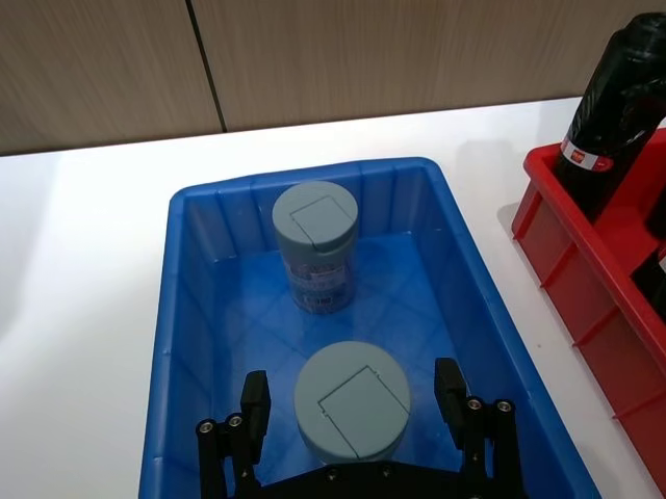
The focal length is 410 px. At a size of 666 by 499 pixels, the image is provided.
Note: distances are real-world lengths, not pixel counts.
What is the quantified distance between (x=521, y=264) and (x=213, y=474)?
0.261 m

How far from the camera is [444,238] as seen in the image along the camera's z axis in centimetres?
25.5

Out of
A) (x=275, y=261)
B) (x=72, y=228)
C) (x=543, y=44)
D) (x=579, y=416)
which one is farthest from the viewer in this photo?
(x=543, y=44)

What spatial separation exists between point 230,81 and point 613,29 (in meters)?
0.369

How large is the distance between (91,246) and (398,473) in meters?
0.299

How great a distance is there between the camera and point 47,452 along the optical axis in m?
0.237

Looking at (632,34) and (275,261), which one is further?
(275,261)

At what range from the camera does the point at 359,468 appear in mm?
121

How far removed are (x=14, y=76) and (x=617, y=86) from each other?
42.6cm

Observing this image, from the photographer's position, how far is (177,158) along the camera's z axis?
1.244ft

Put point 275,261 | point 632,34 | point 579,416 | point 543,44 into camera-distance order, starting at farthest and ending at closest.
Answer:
point 543,44
point 275,261
point 579,416
point 632,34

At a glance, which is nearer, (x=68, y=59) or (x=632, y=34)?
(x=632, y=34)

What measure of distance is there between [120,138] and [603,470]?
448 mm

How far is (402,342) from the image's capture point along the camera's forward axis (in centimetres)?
27.0

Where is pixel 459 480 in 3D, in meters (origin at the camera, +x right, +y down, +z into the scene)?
(0.037, 0.070, 0.121)

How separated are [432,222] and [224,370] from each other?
6.52 inches

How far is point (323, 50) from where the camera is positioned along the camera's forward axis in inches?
14.19

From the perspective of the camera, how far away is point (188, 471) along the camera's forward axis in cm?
18.3

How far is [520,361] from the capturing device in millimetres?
188

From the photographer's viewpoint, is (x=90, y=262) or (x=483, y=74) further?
(x=483, y=74)

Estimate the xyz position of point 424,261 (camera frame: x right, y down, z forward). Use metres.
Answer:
(0.066, 0.013, 0.303)

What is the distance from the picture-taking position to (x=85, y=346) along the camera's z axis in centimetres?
27.4

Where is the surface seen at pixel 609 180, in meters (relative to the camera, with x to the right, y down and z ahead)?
(0.167, -0.039, 0.247)
